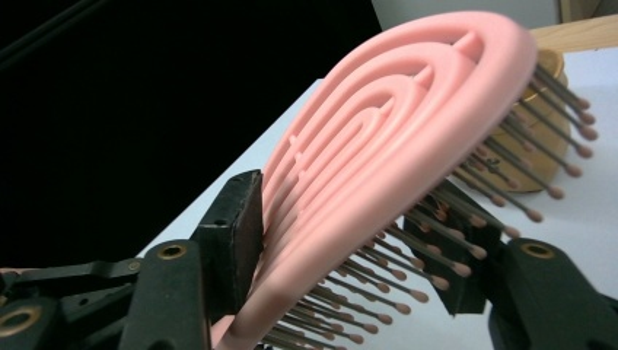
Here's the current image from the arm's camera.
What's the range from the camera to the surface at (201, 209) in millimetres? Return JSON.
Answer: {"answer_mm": 463}
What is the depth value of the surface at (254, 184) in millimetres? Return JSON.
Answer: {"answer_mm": 92}
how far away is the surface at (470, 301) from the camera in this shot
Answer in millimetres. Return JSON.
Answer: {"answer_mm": 85}
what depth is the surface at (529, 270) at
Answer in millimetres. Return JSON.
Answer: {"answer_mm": 67}
